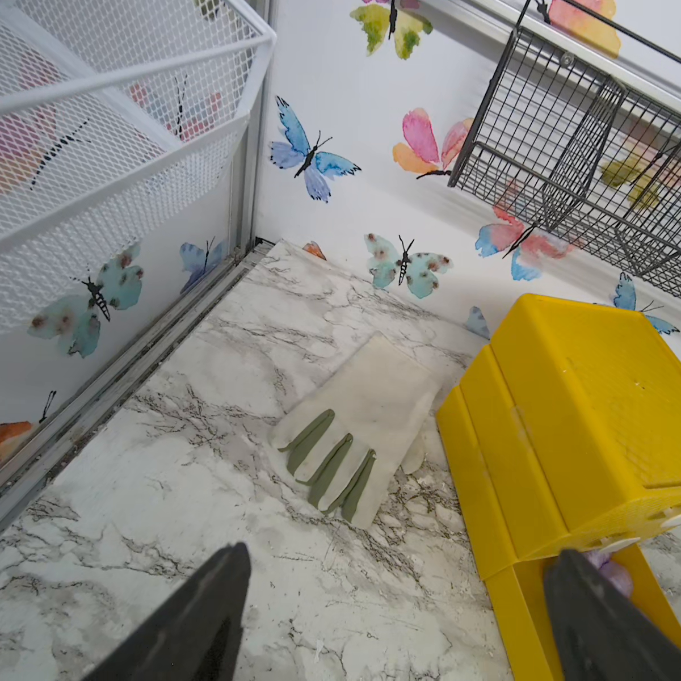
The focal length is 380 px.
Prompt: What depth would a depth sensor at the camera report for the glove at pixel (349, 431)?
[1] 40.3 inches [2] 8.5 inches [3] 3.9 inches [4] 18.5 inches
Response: 4

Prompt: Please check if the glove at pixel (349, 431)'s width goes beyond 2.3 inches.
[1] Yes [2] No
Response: 1

